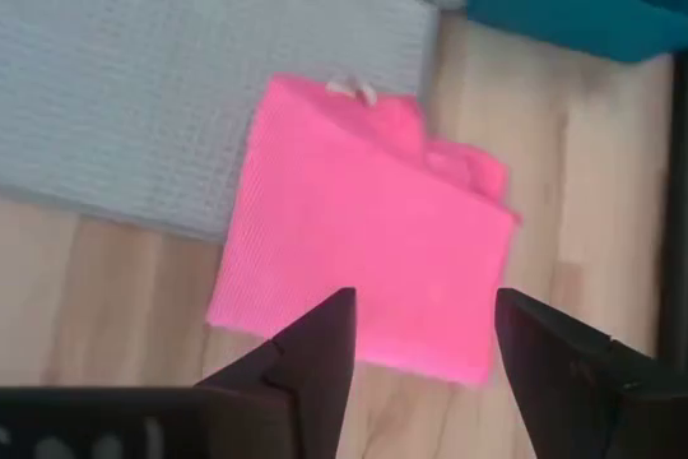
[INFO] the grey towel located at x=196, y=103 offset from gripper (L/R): left 5 in
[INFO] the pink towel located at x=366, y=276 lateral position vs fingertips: left 1 in
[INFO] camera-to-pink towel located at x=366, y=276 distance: 10 in
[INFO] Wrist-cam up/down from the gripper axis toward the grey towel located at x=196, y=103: up
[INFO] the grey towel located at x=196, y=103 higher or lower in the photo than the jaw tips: higher
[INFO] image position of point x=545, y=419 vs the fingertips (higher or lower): lower
